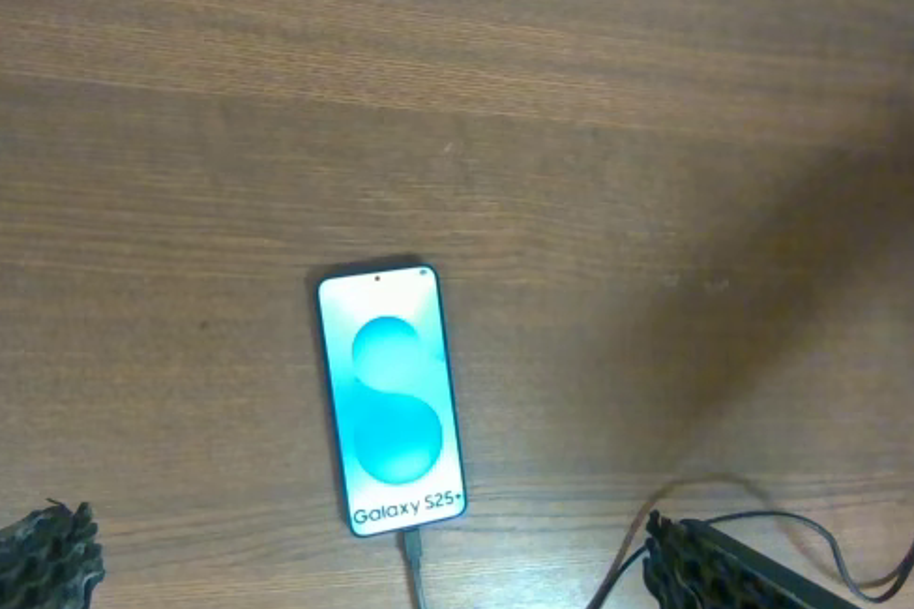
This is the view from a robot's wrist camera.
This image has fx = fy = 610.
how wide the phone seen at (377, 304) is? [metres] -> 0.073 m
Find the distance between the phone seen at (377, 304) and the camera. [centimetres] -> 36.3 cm
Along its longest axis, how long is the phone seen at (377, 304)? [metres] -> 0.158 m
